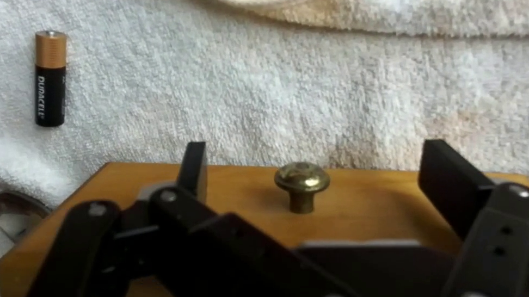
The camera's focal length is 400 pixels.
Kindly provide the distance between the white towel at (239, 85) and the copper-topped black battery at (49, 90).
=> It's about 9.5 cm.
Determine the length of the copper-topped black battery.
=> Roughly 5.0 cm at its longest.
